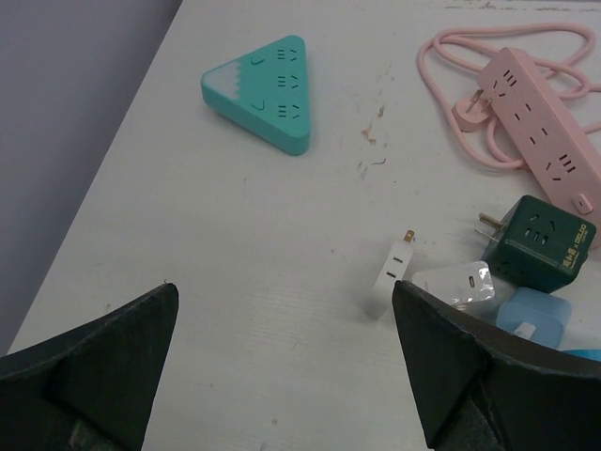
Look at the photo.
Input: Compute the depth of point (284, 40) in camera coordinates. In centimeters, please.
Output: 42.7 centimeters
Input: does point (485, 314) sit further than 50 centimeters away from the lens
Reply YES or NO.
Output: NO
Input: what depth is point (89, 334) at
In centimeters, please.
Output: 9.3 centimeters
